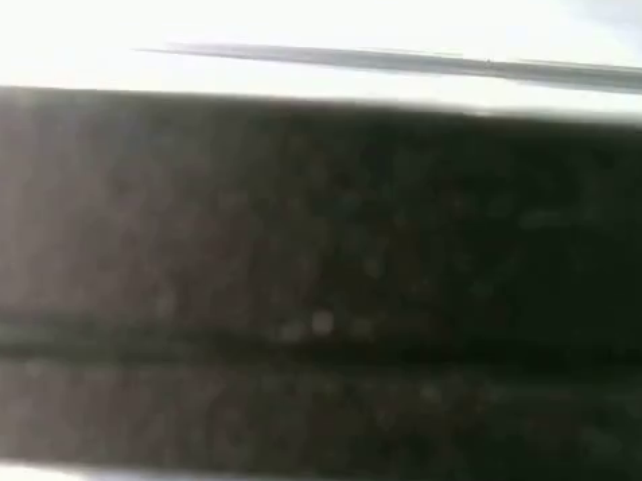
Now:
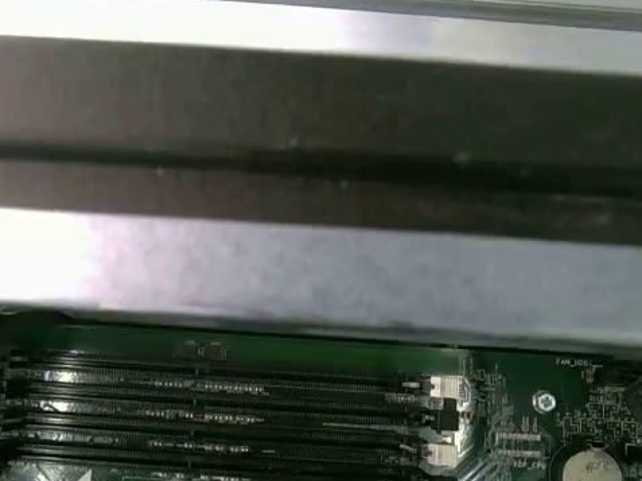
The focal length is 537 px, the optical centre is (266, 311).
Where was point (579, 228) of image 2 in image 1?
moved
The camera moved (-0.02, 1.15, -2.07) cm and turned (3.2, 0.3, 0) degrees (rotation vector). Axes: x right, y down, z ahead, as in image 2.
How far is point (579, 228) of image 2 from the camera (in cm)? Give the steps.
Match in image 1: it moved, so can't triangulate
Depth by eye ~ 3.6 cm
